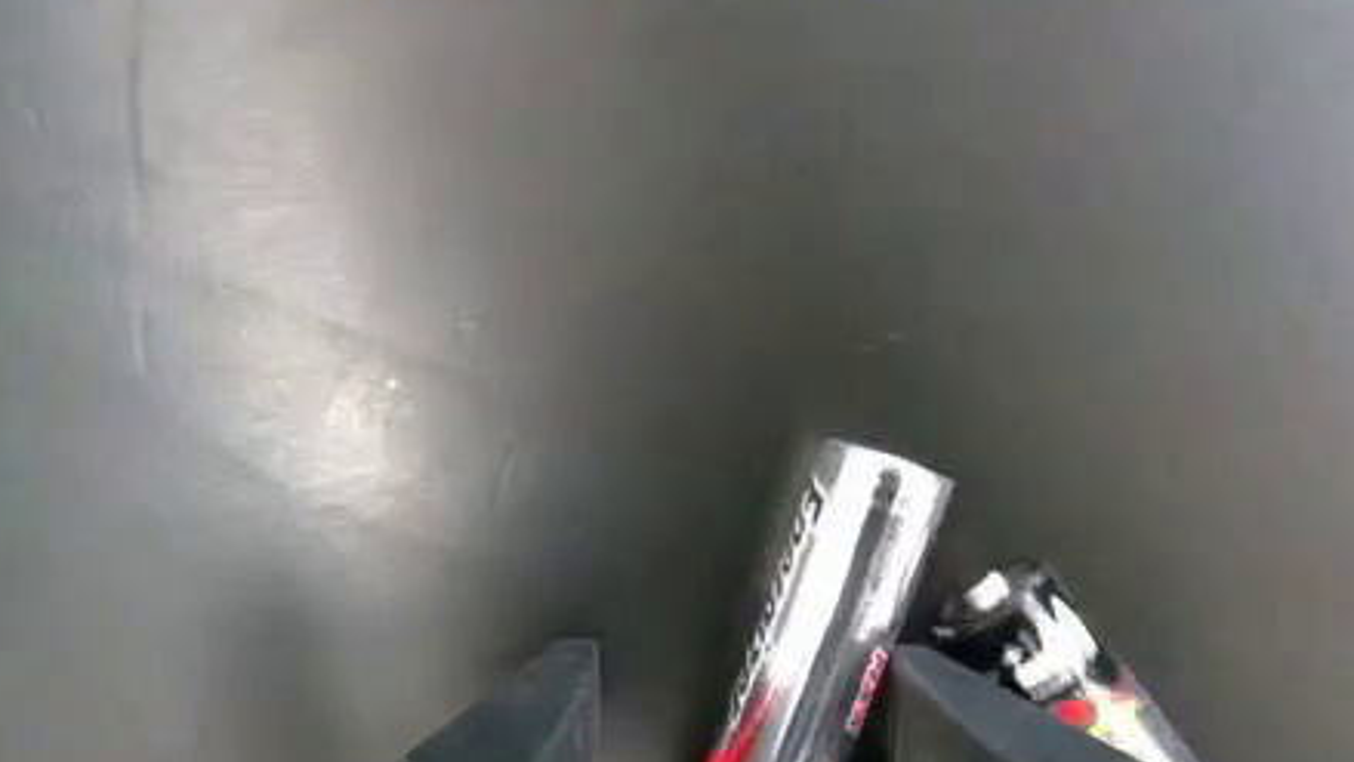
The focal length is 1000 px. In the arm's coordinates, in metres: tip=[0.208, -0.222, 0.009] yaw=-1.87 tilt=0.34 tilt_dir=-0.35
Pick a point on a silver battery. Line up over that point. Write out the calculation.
Silver battery: pixel (812, 667)
Spot straight below the gripper: (742, 699)
Offset right in the picture ≈ 0.007 m
Offset up in the picture ≈ 0.004 m
Picture right, in the arm's axes = (cos(yaw), sin(yaw)) = (cos(-1.87), sin(-1.87)) = (-0.295, -0.956)
Picture up, in the arm's axes = (-sin(yaw), cos(yaw)) = (0.956, -0.295)
Move = offset right × picture right + offset up × picture up = 0.007 × (-0.295, -0.956) + 0.004 × (0.956, -0.295) = (0.002, -0.008) m
Target = tip + move = (0.208, -0.222) + (0.002, -0.008) = (0.210, -0.230) m
Length of the move = √(0.002² + (-0.008)²) = 0.008 m
Lined up before the move (within 0.02 m)? 0.008 < 0.02, so yes
